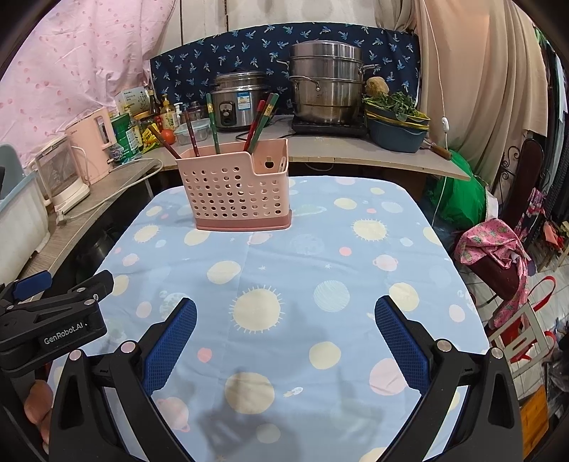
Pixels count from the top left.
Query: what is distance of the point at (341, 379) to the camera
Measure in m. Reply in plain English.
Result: The point at (341, 379) has a depth from the camera of 0.192 m.
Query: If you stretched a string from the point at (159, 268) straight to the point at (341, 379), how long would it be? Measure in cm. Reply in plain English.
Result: The direct distance between the point at (159, 268) and the point at (341, 379) works out to 32.2 cm.
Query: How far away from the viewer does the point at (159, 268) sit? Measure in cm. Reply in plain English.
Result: The range from the camera to the point at (159, 268) is 32.9 cm.
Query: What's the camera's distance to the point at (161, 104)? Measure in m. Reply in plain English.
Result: From where the picture was taken, the point at (161, 104) is about 0.948 m away.
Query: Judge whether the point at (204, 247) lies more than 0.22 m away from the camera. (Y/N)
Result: Y
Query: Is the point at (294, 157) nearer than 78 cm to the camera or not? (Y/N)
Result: Y
